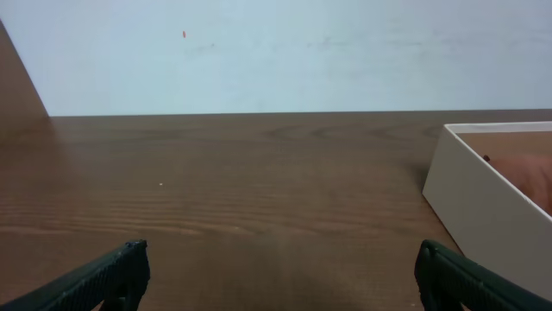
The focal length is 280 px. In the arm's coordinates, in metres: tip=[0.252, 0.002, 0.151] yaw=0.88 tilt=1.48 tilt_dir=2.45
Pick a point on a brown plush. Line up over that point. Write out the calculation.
Brown plush: pixel (526, 169)
Spot straight below the gripper: below the picture
Gap right in the picture: about 0.239 m
Gap up in the picture: about 0.158 m
Picture right, in the arm's axes = (cos(yaw), sin(yaw)) = (cos(0.88), sin(0.88)) = (0.637, 0.771)
Picture up, in the arm's axes = (-sin(yaw), cos(yaw)) = (-0.771, 0.637)
Move = gap right * picture right + gap up * picture up = 0.239 * (0.637, 0.771) + 0.158 * (-0.771, 0.637) = (0.030, 0.285) m
Target = tip + move = (0.252, 0.002) + (0.030, 0.285) = (0.282, 0.287) m
Length of the move = sqrt(0.030^2 + 0.285^2) = 0.287 m
Lined up before moving (within 0.02 m)? 0.287 >= 0.02, so no
